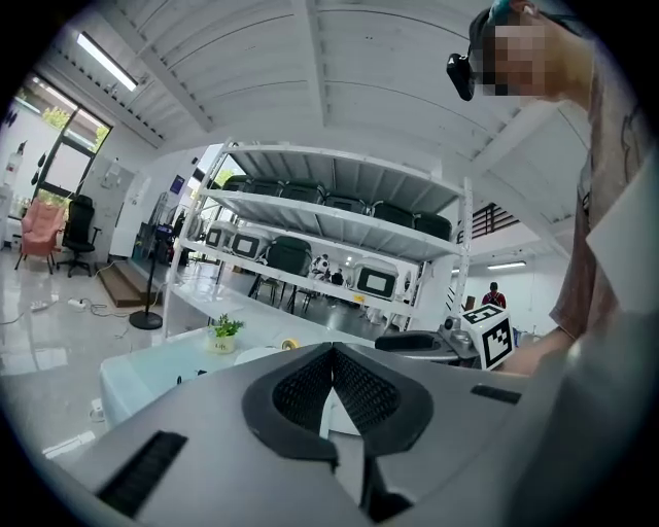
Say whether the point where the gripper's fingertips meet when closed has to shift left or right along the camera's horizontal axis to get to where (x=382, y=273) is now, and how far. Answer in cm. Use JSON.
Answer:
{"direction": "right", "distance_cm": 33.3}

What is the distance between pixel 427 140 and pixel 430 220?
135.6 cm

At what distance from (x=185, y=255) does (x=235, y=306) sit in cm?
416.3

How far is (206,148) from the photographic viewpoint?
316.7cm

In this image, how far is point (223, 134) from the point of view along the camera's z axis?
1709 millimetres

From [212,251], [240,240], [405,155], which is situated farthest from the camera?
[405,155]

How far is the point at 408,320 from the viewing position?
51.69 inches

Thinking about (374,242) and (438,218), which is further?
(374,242)

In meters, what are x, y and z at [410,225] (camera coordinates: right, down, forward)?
(0.522, -0.250, 0.931)

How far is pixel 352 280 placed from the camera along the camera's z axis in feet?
3.310

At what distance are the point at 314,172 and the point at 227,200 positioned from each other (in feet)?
2.524

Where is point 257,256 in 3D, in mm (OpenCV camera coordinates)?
(-511, -53, 1045)

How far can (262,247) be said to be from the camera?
105.9 cm

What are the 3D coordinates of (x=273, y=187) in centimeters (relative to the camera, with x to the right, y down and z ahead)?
(-41.5, -56.2, 103.7)

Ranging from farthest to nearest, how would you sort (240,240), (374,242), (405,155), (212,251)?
(405,155) > (374,242) > (240,240) > (212,251)

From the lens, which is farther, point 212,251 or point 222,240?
point 222,240

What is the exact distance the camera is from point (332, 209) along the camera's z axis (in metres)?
0.860

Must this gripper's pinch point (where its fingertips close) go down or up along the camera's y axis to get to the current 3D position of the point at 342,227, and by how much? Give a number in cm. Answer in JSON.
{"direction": "up", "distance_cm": 31.5}

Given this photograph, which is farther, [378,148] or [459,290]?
[378,148]

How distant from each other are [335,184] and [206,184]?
3.621 ft

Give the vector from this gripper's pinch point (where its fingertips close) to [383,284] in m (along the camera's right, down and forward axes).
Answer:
(0.338, 0.079, 0.860)

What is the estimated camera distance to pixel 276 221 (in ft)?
4.679

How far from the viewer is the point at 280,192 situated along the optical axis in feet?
3.369

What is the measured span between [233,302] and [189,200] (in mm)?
4467

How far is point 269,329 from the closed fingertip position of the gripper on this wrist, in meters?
0.971

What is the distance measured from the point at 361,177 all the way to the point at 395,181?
261 mm

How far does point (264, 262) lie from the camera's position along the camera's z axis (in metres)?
1.015
